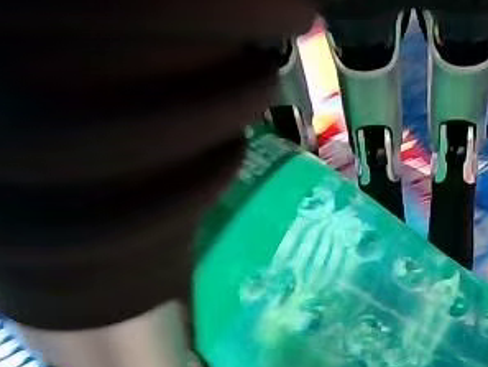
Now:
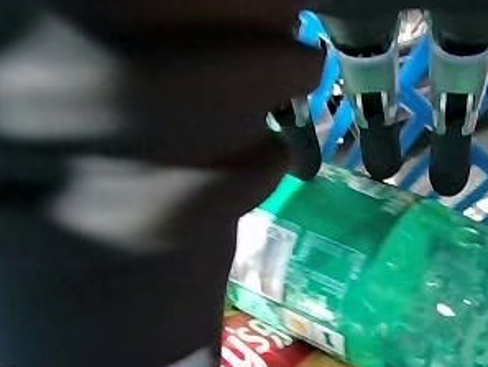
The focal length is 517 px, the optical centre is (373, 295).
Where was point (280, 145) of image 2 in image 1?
on the gripper
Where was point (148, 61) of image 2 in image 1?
on the gripper
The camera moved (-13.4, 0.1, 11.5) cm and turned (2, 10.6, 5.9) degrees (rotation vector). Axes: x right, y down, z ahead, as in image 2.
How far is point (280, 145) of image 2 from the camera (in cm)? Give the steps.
In image 1: it moves with the camera, so can't triangulate
Estimated depth ≈ 6.1 cm
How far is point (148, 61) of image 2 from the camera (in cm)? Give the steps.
In image 1: it moves with the camera, so can't triangulate
Estimated depth ≈ 4.4 cm
